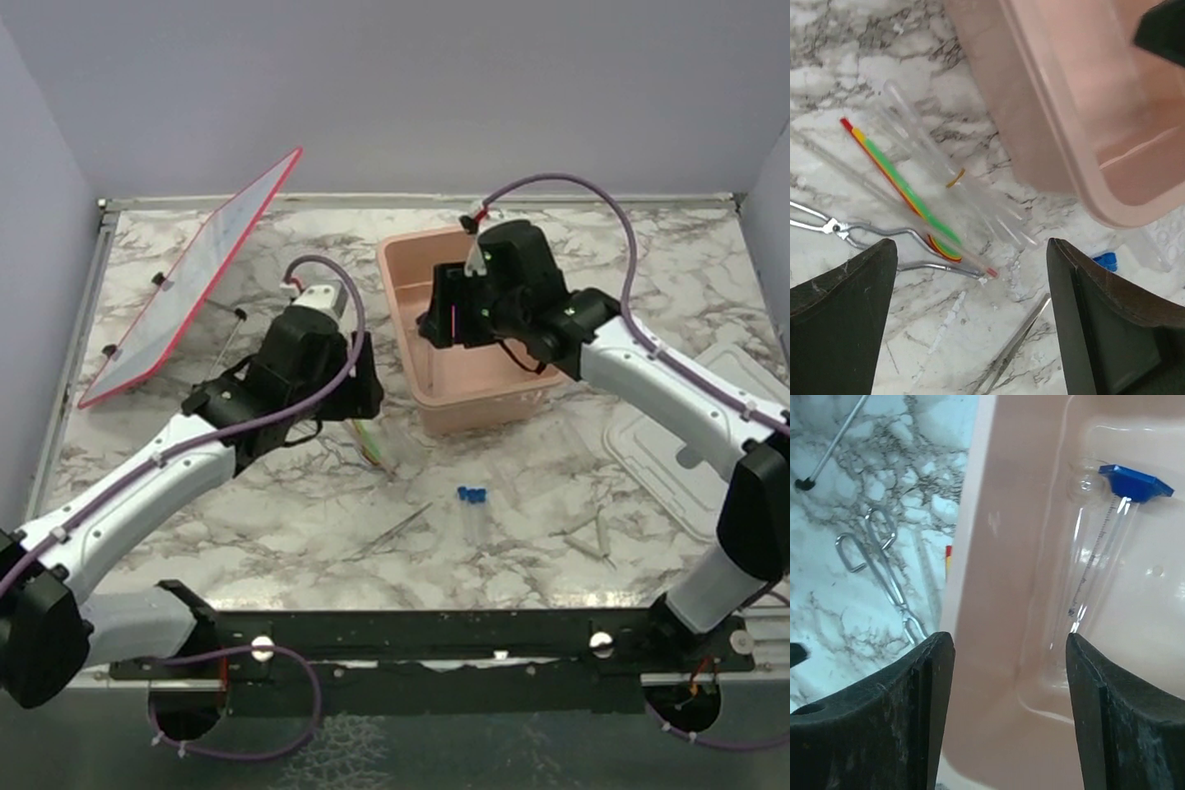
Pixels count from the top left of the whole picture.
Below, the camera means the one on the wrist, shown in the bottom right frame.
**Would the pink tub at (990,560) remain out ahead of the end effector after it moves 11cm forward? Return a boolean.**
False

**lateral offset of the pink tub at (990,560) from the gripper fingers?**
1.2cm left.

